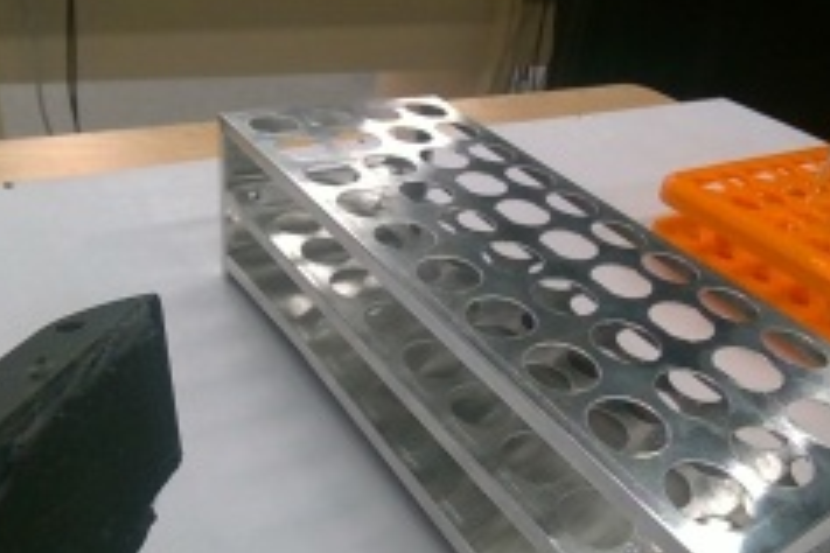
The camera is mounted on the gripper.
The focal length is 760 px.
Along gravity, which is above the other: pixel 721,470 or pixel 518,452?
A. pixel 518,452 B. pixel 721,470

B

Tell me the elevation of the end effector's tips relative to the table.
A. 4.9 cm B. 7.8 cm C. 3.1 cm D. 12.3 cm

D

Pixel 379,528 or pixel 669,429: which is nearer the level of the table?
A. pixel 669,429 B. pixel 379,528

B

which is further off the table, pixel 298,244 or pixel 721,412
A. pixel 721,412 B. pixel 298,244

A

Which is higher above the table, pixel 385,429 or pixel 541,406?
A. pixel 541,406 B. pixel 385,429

A

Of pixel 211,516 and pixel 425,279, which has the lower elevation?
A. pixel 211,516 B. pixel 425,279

A

